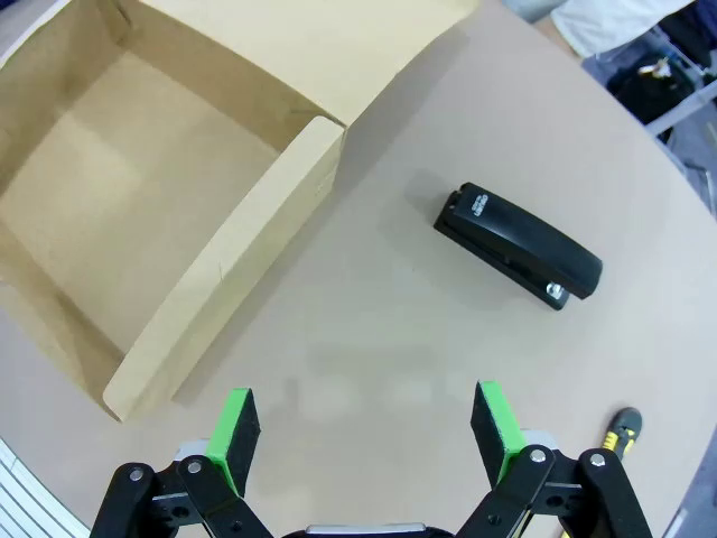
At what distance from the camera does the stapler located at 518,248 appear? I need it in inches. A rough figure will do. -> ~10 in
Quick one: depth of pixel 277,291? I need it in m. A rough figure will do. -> ~0.26 m
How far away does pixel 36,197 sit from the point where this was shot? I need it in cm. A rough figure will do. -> ~24 cm
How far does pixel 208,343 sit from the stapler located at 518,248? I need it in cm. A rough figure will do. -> ~20 cm
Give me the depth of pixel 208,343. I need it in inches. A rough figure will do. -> ~9 in
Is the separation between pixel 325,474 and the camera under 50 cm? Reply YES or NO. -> YES
